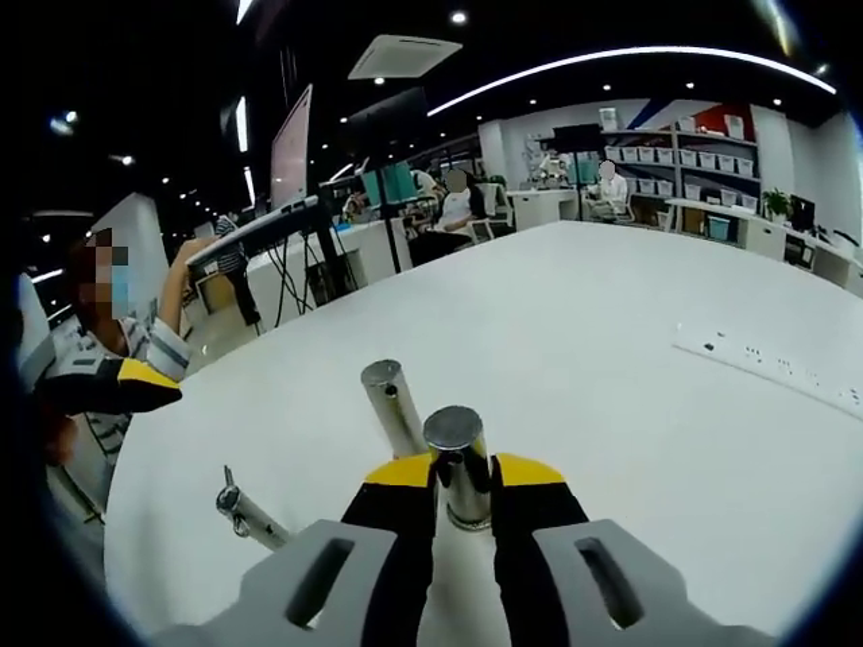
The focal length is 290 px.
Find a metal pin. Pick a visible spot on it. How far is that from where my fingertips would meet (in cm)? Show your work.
Where the fingertips would meet: at (457, 459), depth ≈ 12.5 cm
Metal pin: at (382, 378), depth ≈ 12.2 cm
Ahead = object depth - fingertip depth = 12.2 - 12.5 = -0.3 cm
Right of the fingertips ≈ -3.3 cm
Down from the fingertips ≈ -4.0 cm
Total distance = sqrt(ahead^2 + right^2 + down^2) = sqrt((-0.3)^2 + (-3.3)^2 + (-4.0)^2) = 5.2 cm
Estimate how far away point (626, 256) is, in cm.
42.4
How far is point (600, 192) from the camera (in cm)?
304.7
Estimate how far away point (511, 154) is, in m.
5.106
